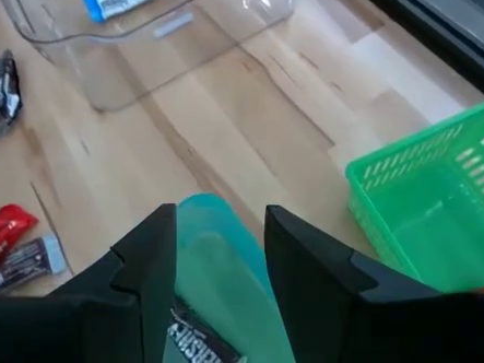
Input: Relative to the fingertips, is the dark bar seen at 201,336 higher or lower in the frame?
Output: Lower
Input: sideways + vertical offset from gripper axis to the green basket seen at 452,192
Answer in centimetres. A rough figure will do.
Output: right 18, down 5
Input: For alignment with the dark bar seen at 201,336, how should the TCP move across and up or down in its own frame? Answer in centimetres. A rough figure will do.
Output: left 1, down 13
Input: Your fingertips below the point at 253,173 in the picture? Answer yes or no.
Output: Yes
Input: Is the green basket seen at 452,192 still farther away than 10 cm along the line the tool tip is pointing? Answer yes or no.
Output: Yes
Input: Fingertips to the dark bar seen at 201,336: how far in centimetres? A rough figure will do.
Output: 16
